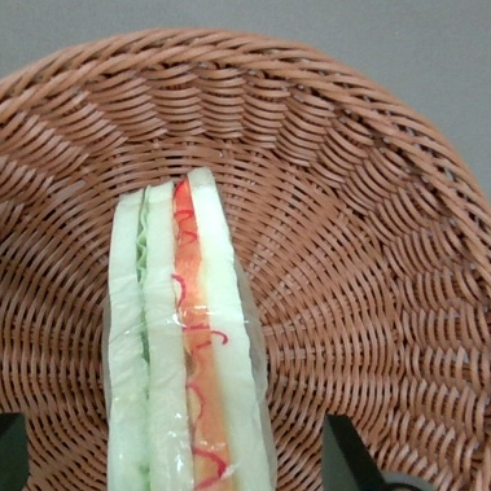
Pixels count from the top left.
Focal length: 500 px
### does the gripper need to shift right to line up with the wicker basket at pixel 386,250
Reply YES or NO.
YES

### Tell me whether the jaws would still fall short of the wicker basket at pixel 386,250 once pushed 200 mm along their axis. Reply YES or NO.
NO

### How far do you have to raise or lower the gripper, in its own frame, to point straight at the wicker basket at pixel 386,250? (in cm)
up 4.3 cm

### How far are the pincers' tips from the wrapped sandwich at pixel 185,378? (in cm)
1.4 cm

